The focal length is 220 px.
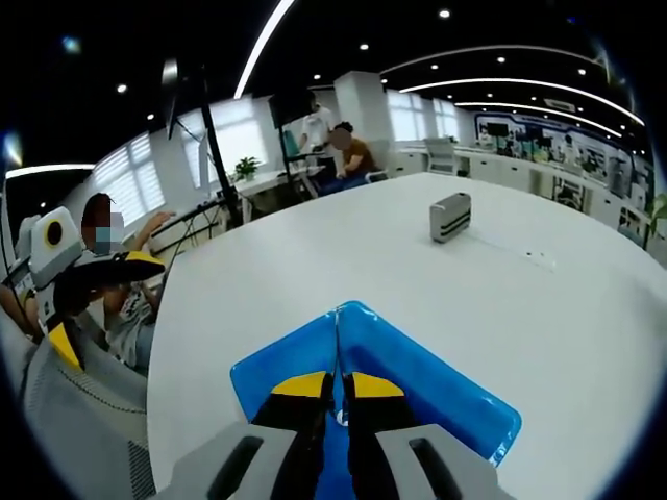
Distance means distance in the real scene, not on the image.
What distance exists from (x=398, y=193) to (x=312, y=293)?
52.1 centimetres

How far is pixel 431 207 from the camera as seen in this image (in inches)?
13.34

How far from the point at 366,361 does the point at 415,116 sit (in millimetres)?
5996

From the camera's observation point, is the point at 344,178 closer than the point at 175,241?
Yes

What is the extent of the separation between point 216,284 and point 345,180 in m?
1.852

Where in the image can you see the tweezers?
[338,344]

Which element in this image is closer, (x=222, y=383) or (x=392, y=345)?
(x=392, y=345)

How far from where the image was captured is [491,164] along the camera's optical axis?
1.752 metres

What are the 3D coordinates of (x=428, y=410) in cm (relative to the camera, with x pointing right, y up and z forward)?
(7.0, -11.0, 13.0)

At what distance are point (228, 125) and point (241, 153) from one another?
645mm

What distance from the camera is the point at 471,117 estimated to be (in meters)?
5.083

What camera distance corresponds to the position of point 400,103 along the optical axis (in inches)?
159.50

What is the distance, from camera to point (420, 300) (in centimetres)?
24.8

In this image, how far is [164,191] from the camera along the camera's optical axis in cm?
298.8

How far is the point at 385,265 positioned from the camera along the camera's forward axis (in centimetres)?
32.6

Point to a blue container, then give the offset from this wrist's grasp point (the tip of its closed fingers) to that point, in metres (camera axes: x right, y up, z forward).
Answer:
[438,396], offset (0.067, -0.030, -0.002)

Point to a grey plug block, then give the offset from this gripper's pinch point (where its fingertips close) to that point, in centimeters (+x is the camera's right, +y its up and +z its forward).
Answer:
(450, 216), offset (19.1, 14.7, 20.9)

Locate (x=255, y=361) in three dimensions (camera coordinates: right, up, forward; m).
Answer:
(-0.062, -0.073, 0.149)

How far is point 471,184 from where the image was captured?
691mm

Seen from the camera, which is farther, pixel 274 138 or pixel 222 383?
pixel 274 138
